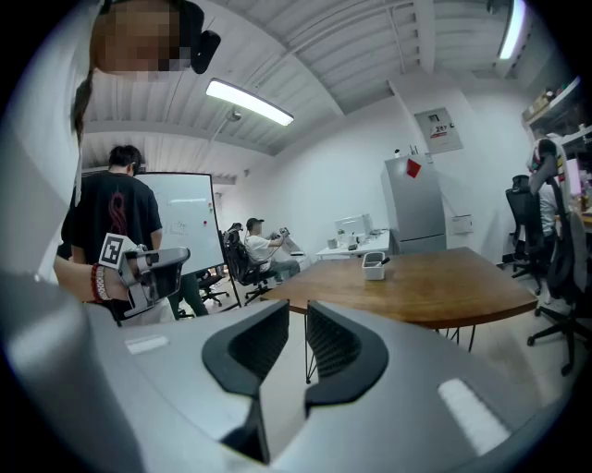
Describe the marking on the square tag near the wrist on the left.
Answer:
It has a blocky black-and-white pattern like a fiducial marker.
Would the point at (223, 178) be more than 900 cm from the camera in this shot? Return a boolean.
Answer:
False
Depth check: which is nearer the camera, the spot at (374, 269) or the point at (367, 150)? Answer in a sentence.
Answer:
Of the spot at (374, 269) and the point at (367, 150), the shallower in depth is the spot at (374, 269).
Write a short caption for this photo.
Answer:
A gripper's-eye view of a bright workspace with a wooden table, a whiteboard and people in the background.
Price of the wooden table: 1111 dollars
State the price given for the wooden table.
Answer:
1111 dollars
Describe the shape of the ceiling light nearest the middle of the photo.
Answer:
It is a long, narrow rectangle.
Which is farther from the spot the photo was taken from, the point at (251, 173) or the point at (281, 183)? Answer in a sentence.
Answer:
Of the two, the point at (251, 173) and the point at (281, 183), the farther is the point at (251, 173).
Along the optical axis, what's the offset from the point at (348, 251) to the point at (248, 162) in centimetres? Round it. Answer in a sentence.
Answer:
The additional distance from the camera to the point at (248, 162), beyond the point at (348, 251), is 226 cm.
